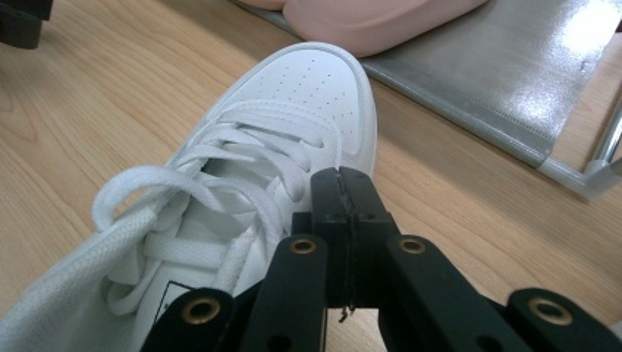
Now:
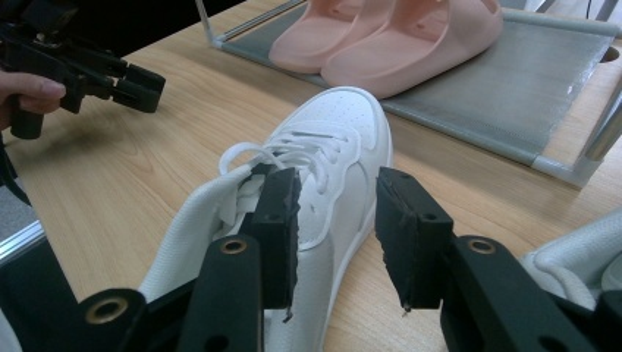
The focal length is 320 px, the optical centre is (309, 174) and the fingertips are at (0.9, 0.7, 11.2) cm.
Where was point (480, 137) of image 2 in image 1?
[480, 123]
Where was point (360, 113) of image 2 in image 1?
[340, 91]
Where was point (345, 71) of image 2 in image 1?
[317, 13]
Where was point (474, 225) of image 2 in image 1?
[468, 245]
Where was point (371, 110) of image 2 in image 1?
[356, 87]
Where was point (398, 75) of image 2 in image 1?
[385, 27]
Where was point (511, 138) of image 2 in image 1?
[516, 129]
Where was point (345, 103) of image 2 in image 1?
[319, 71]
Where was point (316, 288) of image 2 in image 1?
out of view
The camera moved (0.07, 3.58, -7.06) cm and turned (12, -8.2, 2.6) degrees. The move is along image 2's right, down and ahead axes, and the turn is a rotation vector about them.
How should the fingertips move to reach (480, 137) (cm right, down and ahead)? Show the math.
Match in image 1: (480, 123)
Lens distortion: small
With the camera's turn undone = (480, 123) rotated by (-12, 8.2, -2.6) degrees = (540, 180)
Disparity in x = 540 - 480 = 60 px
Pixels from centre = 540 - 309 = 231 px
Depth = (focal length * move right - pixels from centre * move ahead) / disparity = (320 * 0.07 - 231 * (-7.06)) / 60 = (22.4 - (-1630.86)) / 60 = 1653.26 / 60 = 27.6 cm
Right of the camera ~ 14.9 cm
Down from the camera ~ -3.3 cm
From the fingertips = (right, down, depth) - fingertips = (14.9, -3.3, 27.6) - (0.9, 0.7, 11.2) = (14.0, -4.0, 16.4) cm
Between the fingers? no
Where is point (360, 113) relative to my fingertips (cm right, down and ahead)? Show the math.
Match in image 1: (340, 91)
Lens distortion: small
With the camera's turn undone = (340, 91) rotated by (-12, 8.2, -2.6) degrees = (383, 156)
Disparity in y = 156 - 113 = 43 px
Pixels from centre = 156 - 174 = -18 px
Depth = (focal length * move down - pixels from centre * move ahead) / disparity = (320 * 3.58 - (-18) * (-7.06)) / 43 = (1145.6 - 127.08) / 43 = 1018.52 / 43 = 23.7 cm
Right of the camera = (x - centre x) * depth / focal length = (360 - 309) * 23.7 / 320 = 3.8 cm
Down from the camera = (y - centre y) * depth / focal length = (113 - 174) * 23.7 / 320 = -4.5 cm
From the fingertips = (right, down, depth) - fingertips = (3.8, -4.5, 23.7) - (0.9, 0.7, 11.2) = (2.9, -5.2, 12.5) cm
Between the fingers? no
